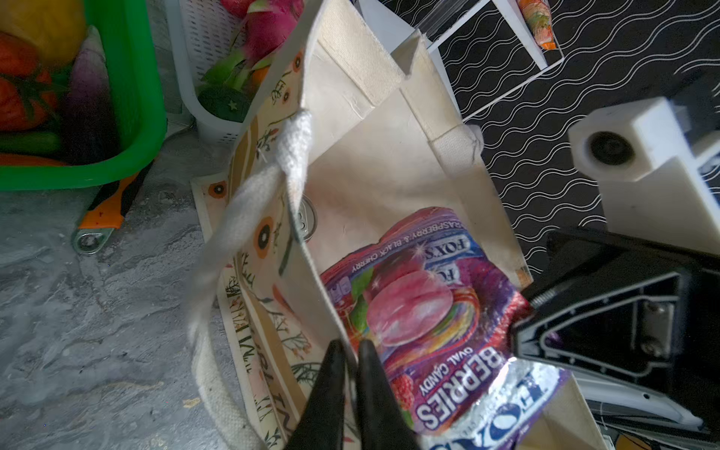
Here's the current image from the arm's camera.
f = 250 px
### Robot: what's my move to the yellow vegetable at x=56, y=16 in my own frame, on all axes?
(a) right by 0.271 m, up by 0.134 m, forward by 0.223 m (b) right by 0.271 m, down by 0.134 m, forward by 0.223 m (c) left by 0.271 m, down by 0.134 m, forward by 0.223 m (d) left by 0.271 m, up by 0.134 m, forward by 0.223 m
d

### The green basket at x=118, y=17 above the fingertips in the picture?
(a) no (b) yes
b

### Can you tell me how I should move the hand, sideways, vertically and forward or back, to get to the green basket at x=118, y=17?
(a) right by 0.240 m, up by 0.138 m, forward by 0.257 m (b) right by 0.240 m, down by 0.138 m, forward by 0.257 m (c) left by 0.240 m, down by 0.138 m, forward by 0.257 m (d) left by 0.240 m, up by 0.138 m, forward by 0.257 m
d

